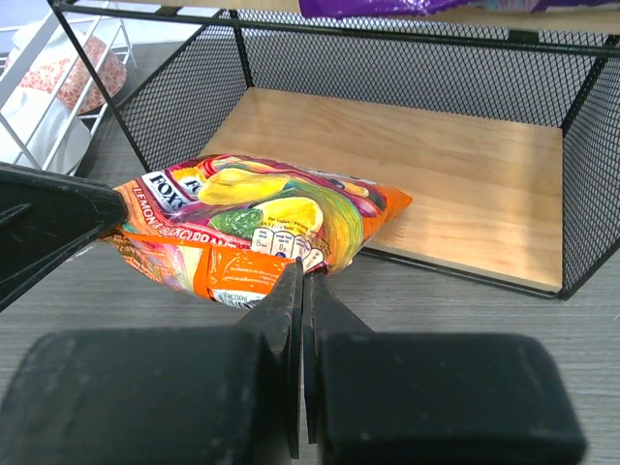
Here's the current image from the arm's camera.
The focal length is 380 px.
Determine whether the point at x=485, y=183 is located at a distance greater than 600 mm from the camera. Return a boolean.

false

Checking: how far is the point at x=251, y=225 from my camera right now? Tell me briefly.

About 153 mm from the camera.

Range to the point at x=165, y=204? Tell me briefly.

174 mm or so.

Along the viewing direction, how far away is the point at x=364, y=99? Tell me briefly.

Roughly 367 mm.

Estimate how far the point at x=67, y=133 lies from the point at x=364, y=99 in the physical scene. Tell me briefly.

Around 265 mm, point to point.

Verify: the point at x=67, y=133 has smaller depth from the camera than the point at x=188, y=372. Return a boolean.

false

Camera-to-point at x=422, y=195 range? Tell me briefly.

About 276 mm from the camera.

